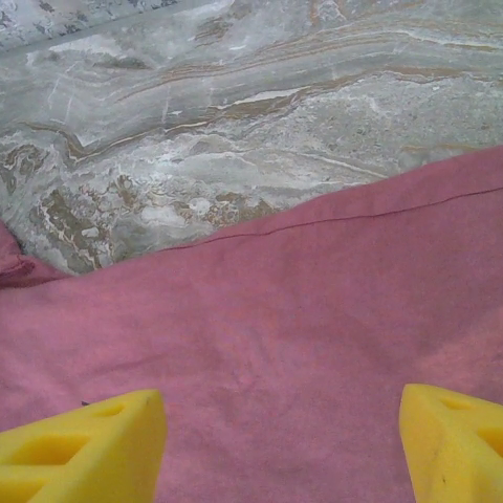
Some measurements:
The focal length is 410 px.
The gripper's remaining advance to be level with the maroon cloth at pixel (457, 272) is 12.4 cm.
Relative to the jaws, the side-to-side position of the maroon cloth at pixel (457, 272) is 9.6 cm to the right.
